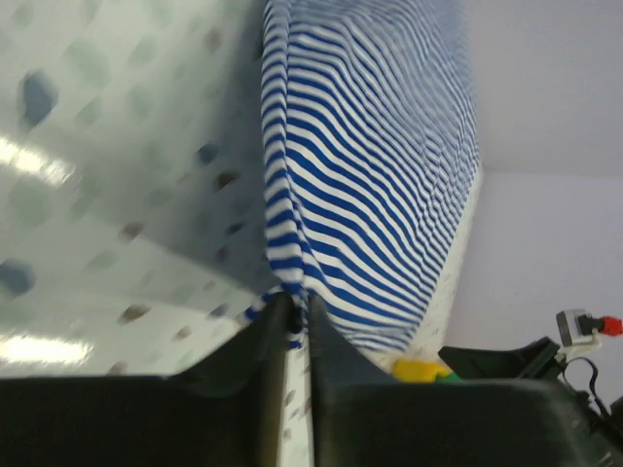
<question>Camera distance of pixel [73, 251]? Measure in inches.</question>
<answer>Approx. 6.6 in</answer>
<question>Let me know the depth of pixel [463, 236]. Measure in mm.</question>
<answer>Approx. 844 mm</answer>
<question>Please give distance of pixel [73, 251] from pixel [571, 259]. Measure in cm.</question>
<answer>Approx. 93.8 cm</answer>
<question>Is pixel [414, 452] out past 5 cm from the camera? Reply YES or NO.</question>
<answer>NO</answer>
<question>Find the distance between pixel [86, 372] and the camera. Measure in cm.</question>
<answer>Approx. 18.2 cm</answer>
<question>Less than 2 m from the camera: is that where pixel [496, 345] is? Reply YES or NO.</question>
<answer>YES</answer>
